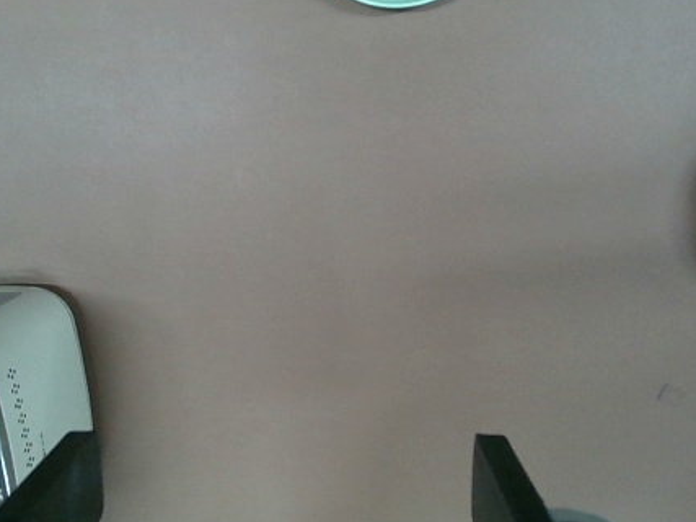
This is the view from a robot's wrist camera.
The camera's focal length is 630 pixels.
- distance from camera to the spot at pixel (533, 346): 664 millimetres.
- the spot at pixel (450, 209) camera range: 634 millimetres.
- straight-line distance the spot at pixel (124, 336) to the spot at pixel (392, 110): 360 millimetres.
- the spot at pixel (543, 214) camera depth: 636 millimetres.
